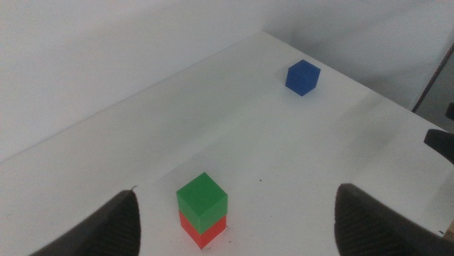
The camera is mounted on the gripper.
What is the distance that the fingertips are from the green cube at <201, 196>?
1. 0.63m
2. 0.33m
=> 2. 0.33m
